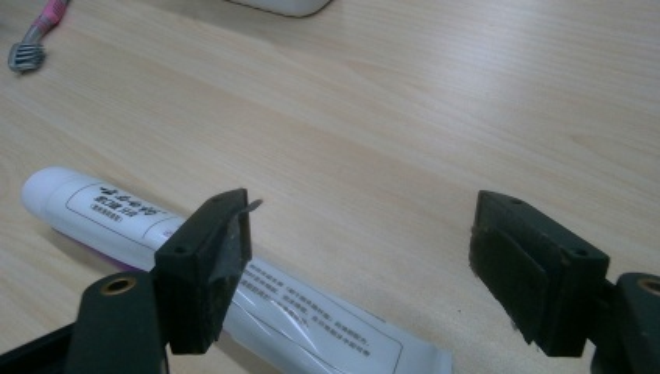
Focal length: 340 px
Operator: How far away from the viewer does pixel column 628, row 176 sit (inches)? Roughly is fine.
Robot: Approx. 7 in
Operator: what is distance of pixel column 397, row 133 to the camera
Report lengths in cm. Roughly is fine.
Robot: Approx. 20 cm
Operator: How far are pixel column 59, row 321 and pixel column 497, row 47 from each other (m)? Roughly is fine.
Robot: Approx. 0.31 m
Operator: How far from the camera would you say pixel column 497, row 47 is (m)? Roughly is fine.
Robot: Approx. 0.25 m
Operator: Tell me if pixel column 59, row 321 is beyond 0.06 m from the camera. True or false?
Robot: True
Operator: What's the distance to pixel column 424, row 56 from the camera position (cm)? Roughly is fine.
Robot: Approx. 24 cm
